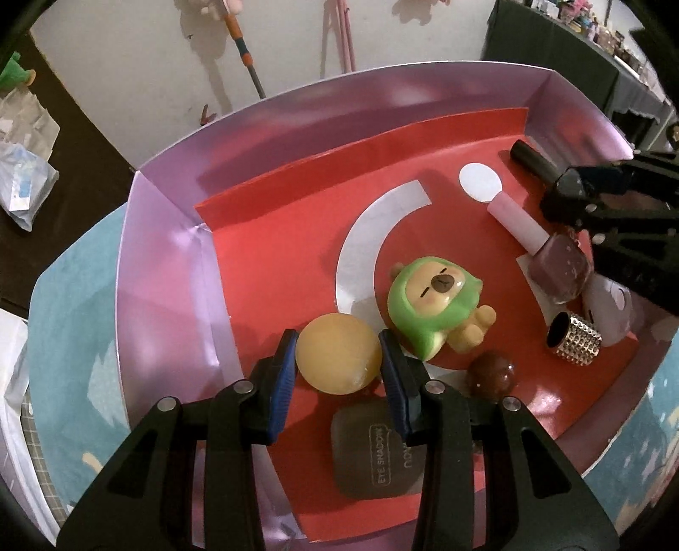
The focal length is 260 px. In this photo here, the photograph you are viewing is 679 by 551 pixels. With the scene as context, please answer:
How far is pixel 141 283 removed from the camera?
3.67 inches

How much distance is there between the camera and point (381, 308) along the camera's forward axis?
0.13 m

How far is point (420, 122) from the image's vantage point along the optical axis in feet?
0.45

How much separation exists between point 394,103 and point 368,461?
18.4 centimetres

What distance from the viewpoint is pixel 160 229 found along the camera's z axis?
118 millimetres

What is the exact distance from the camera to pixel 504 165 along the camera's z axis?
5.93 inches

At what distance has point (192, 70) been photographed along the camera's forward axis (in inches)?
25.33

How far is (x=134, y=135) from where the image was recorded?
0.76 m

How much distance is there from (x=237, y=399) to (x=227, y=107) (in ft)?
3.77

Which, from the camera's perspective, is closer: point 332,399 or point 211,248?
point 332,399

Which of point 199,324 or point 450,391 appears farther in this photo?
point 199,324

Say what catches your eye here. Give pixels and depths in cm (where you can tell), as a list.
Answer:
- eye shadow case (374,449): 9.0 cm
- brown bead (492,375): 9.2 cm
- studded ring (575,339)
- pink-capped nail polish (543,250): 11.1 cm
- purple-walled box (170,271): 11.7 cm
- orange ball (338,360): 10.7 cm

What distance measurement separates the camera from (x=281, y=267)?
147 mm

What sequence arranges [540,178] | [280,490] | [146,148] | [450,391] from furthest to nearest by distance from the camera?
[146,148] > [540,178] > [280,490] > [450,391]

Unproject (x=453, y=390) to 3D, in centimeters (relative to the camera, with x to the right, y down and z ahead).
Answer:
(3.8, 3.9, 7.3)

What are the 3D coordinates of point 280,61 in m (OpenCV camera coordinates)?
(-0.217, -0.805, 0.751)

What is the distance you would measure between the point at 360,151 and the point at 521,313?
0.437 feet

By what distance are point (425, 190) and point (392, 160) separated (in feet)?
0.10
